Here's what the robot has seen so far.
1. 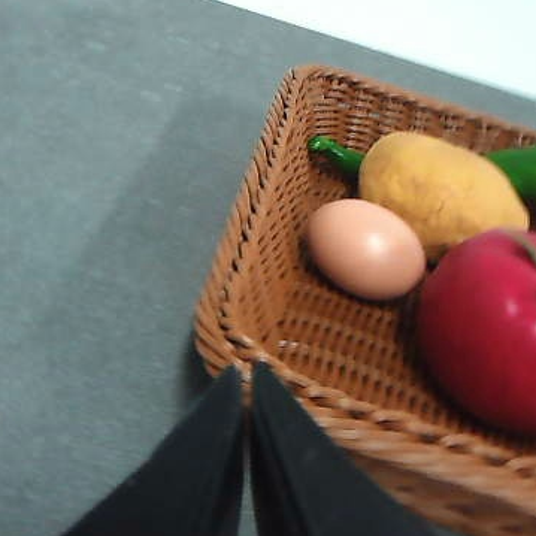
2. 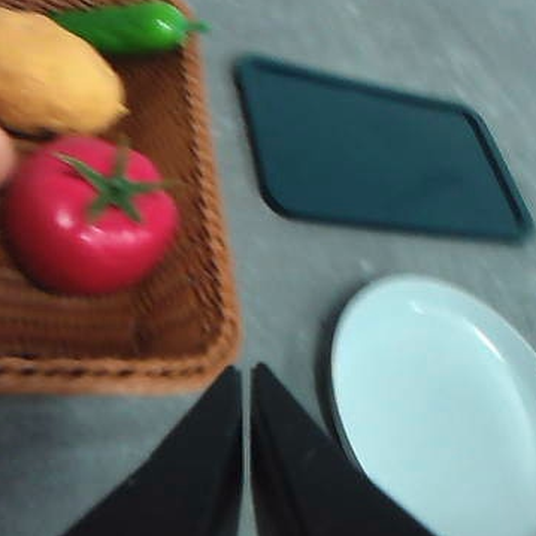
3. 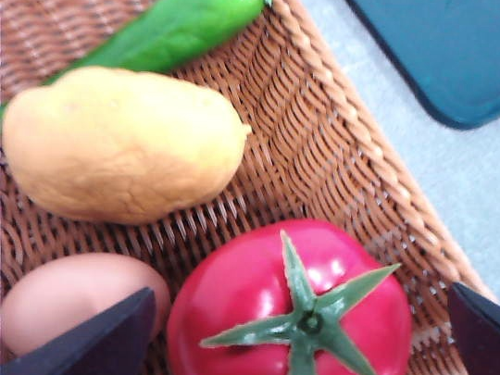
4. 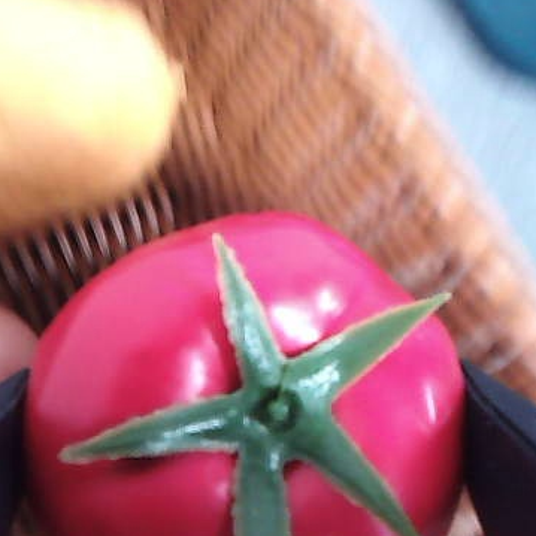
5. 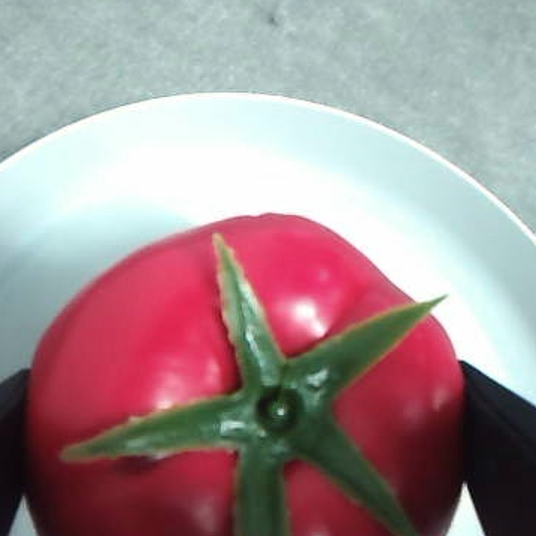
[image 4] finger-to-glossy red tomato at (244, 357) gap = 1.7 cm.
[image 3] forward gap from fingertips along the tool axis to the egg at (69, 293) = 2.7 cm.
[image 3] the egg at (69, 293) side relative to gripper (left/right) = Left.
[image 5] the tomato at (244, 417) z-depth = 9.9 cm.
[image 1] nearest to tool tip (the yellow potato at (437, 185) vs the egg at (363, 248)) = The egg.
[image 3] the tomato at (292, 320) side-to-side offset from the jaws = 0.4 cm left.
